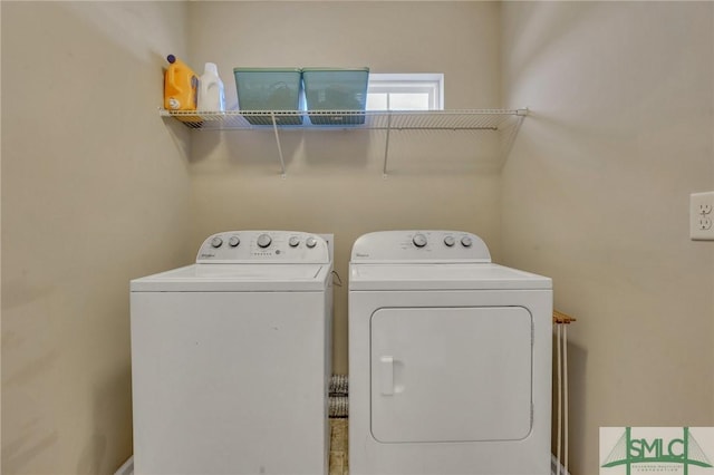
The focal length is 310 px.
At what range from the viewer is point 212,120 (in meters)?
1.90

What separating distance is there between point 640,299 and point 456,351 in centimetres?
59

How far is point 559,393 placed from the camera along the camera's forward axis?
4.21 feet

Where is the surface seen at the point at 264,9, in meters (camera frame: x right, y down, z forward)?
(-0.57, -1.42, 1.96)

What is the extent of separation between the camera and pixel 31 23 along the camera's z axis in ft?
3.27

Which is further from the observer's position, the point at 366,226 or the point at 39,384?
the point at 366,226

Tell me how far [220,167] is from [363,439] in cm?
171

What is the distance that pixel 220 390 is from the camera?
3.43ft

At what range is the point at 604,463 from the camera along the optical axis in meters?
1.09

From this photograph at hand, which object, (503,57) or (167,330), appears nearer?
(167,330)

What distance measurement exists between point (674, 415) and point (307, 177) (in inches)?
73.7

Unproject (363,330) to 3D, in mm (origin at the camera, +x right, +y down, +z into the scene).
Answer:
(21, 315, 1065)

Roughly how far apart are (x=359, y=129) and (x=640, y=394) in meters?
1.78

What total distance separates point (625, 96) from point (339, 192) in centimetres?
140

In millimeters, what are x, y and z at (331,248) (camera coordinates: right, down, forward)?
(-154, 65, 1936)

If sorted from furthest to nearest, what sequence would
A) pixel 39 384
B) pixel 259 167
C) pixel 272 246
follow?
pixel 259 167 > pixel 272 246 > pixel 39 384

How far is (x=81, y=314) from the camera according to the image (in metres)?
1.18

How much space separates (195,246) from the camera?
79.1 inches

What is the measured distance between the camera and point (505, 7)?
1.90m

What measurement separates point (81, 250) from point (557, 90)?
2.06 m

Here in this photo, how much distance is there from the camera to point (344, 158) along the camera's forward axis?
2.00 meters

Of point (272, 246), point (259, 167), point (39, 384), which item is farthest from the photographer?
point (259, 167)
